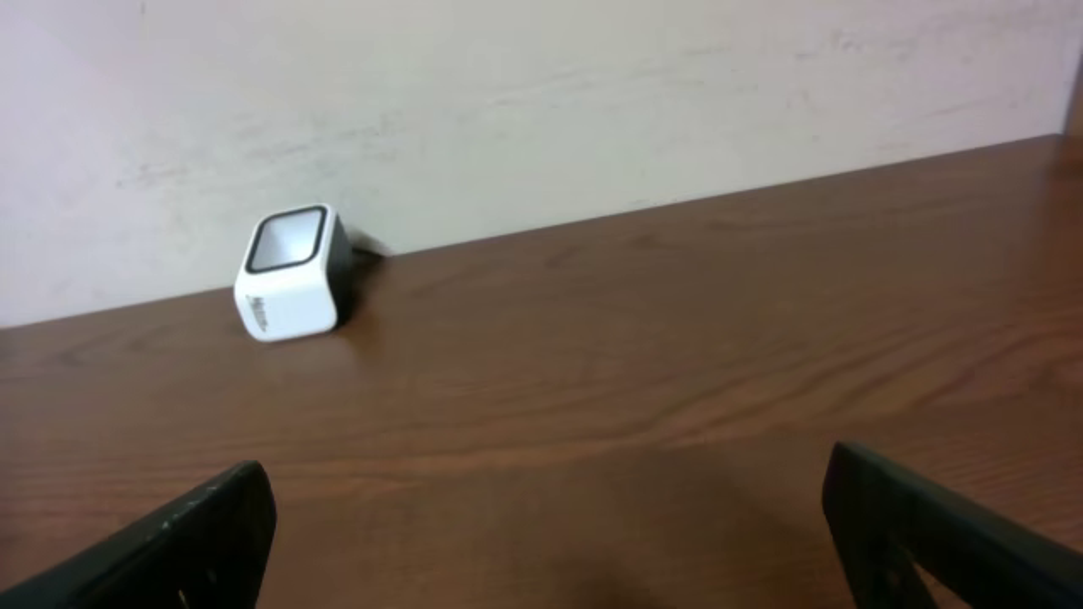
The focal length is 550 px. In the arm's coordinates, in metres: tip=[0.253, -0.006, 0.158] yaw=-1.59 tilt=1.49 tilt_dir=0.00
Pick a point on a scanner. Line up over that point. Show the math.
Scanner: pixel (291, 276)
Going straight down, the gripper lands: below the picture
Offset right in the picture: about -0.241 m
Offset up in the picture: about 0.359 m
Picture right, in the arm's axes = (cos(yaw), sin(yaw)) = (cos(-1.59), sin(-1.59)) = (-0.019, -1.000)
Picture up, in the arm's axes = (-sin(yaw), cos(yaw)) = (1.000, -0.019)
Move = offset right * picture right + offset up * picture up = -0.241 * (-0.019, -1.000) + 0.359 * (1.000, -0.019) = (0.364, 0.234) m
Target = tip + move = (0.253, -0.006) + (0.364, 0.234) = (0.617, 0.228) m
Distance to move = sqrt(0.364^2 + 0.234^2) = 0.433 m
Lined up before moving (within 0.02 m)? 0.433 >= 0.02, so no
